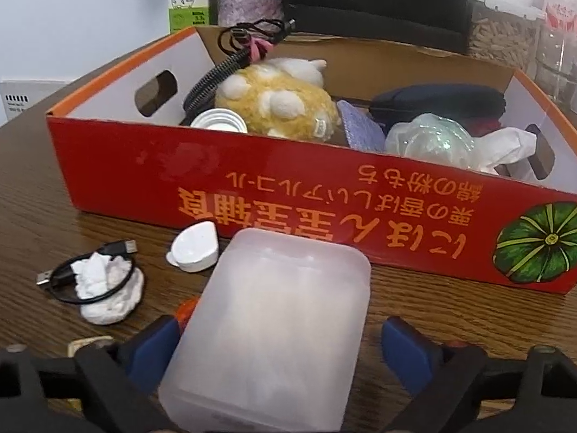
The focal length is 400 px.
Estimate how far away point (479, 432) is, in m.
0.054
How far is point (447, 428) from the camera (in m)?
0.061
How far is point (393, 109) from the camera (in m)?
0.291
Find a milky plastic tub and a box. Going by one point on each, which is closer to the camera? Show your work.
Milky plastic tub: pixel (265, 357), depth ~ 11.7 cm
Box: pixel (410, 213), depth ~ 18.8 cm
Compare the depths: 11.7 < 18.8
Closer: milky plastic tub
